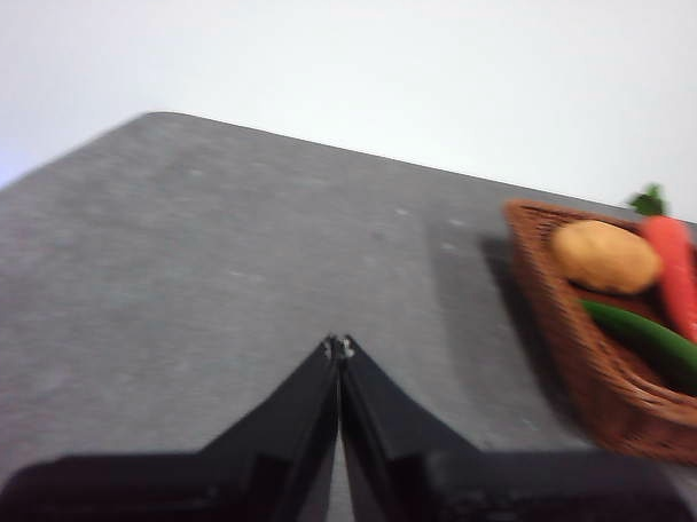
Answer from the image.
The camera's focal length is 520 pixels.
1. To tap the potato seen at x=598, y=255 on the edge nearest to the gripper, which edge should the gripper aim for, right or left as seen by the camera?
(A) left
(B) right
(A) left
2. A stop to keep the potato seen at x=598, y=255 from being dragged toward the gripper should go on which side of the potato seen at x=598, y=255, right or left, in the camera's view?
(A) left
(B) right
(A) left
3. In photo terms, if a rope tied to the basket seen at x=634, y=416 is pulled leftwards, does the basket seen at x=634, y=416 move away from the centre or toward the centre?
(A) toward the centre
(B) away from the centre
(A) toward the centre
